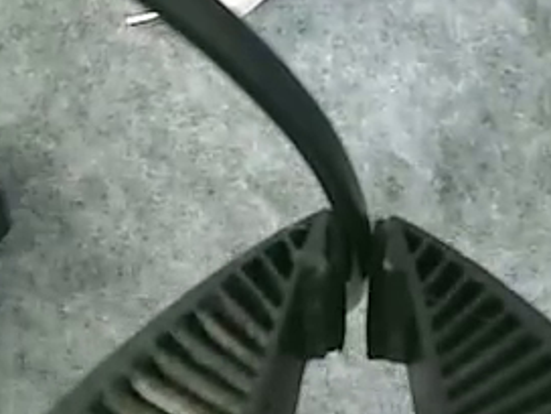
<question>Which is further off, pixel (503, 224) or pixel (41, 203)?
A: pixel (503, 224) B: pixel (41, 203)</question>
<answer>B</answer>
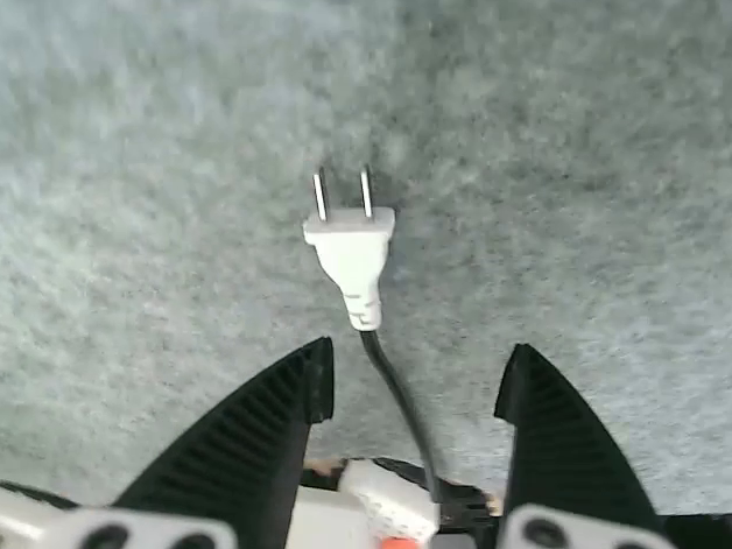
<question>Which is further off, the flat two-prong plug at (349, 244) or pixel (121, 356)?
A: pixel (121, 356) B: the flat two-prong plug at (349, 244)</question>
<answer>A</answer>
